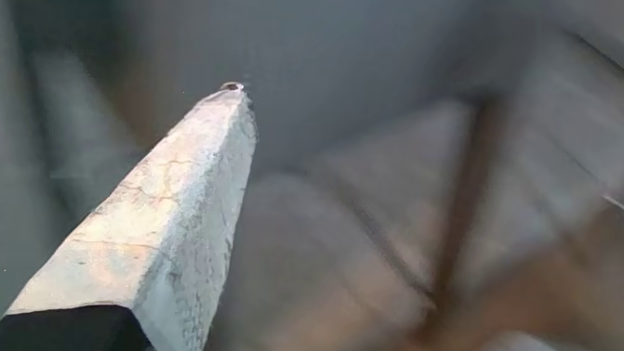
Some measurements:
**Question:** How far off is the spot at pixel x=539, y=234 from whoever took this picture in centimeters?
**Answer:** 112.7

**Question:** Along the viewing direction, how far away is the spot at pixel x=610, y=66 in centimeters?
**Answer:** 154.6

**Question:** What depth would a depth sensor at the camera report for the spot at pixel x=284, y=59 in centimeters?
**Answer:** 34.7

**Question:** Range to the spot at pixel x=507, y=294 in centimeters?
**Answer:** 102.8

